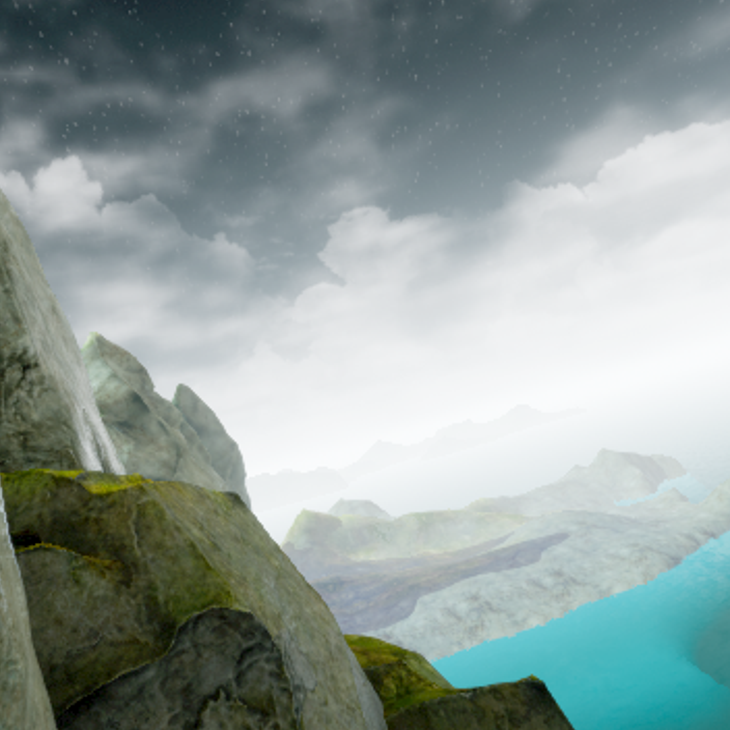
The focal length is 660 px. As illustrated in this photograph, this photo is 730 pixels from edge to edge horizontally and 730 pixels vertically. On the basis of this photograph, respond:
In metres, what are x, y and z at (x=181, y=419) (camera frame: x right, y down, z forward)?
(-17.50, 5.43, 64.73)

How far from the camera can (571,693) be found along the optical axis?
131ft

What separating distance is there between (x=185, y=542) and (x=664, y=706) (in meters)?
39.4

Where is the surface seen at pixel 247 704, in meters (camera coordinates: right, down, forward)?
(-1.43, 4.23, 8.27)

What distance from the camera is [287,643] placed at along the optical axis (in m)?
8.98

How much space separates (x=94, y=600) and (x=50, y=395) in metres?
5.68

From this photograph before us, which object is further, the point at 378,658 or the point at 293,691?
the point at 378,658

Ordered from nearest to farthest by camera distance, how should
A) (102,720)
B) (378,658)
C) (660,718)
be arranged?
(102,720), (378,658), (660,718)

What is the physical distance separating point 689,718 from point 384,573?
115 feet

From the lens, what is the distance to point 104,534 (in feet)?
28.8

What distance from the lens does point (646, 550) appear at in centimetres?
5524

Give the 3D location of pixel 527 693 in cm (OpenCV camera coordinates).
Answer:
(303, 608, 1203)

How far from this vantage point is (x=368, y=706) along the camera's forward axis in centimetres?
1021

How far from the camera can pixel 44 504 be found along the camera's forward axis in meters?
8.96

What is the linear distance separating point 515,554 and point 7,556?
59.6 meters

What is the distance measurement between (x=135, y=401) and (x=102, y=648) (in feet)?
181

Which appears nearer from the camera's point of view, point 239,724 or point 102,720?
point 102,720

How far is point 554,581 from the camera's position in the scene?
177 ft

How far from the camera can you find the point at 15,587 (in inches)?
223

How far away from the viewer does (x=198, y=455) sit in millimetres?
64550

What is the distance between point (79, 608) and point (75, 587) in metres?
0.25

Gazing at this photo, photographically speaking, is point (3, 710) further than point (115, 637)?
No

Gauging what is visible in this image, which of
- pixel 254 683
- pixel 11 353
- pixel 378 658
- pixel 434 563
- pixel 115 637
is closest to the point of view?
pixel 115 637
